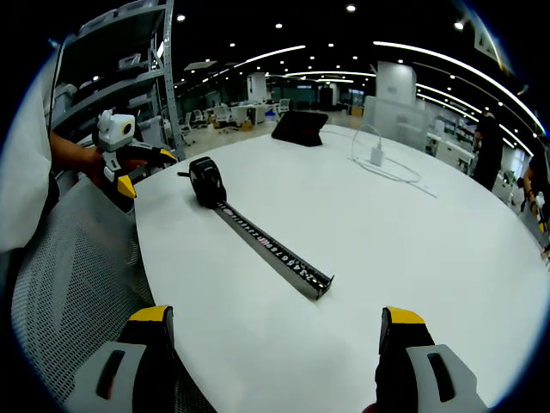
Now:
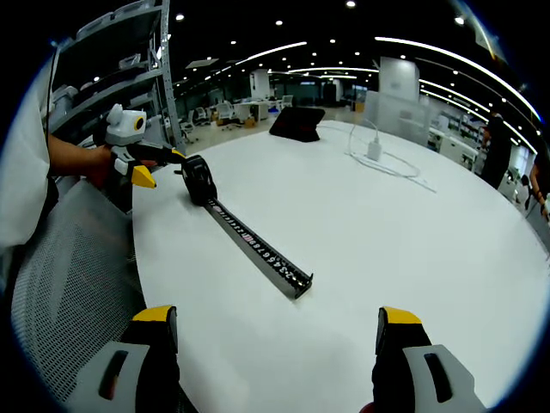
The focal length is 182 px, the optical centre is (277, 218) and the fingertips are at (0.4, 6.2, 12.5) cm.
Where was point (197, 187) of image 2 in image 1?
[207, 189]
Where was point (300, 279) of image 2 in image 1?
[321, 281]
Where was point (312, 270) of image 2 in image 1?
[332, 272]
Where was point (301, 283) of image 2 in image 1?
[322, 285]
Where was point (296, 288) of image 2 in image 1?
[319, 290]
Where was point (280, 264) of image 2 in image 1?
[300, 267]
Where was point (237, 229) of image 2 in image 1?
[252, 232]
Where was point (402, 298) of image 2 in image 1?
[408, 298]
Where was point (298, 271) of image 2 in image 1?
[318, 273]
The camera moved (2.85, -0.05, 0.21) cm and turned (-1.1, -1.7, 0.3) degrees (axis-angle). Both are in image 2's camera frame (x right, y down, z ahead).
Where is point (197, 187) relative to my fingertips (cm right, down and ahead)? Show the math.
Match in image 1: (207, 189)
Lens distortion: too large to triangulate
Depth by eye ≈ 30.5 cm
Right of the camera ≈ -14.5 cm
Down from the camera ≈ -5.7 cm
From the fingertips = (right, down, depth) − fingertips = (-14.5, -5.7, 30.5) − (0.4, 6.2, 12.5) = (-14.9, -11.9, 18.0) cm
Between the fingers? no
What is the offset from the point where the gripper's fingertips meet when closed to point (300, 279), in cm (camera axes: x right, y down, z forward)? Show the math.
Match in image 1: (321, 281)
Lens distortion: small
Without the rotation = (321, 281) rotated by (1.1, 1.7, -0.3) degrees = (327, 277)
Parallax in x = 327 − 300 = 27 px
Pixels from centre = 327 − 277 = 50 px
Depth = (focal length × move right − pixels from centre × move ahead) / parallax = (182 × 2.85 − 50 × 0.21) / 27 = (518.7 − 10.5) / 27 = 508.2 / 27 = 18.8 cm
Right of the camera ≈ 2.5 cm
Down from the camera ≈ 6.6 cm
From the fingertips = (right, down, depth) − fingertips = (2.5, 6.6, 18.8) − (0.4, 6.2, 12.5) = (2.1, 0.4, 6.3) cm
Between the fingers? no
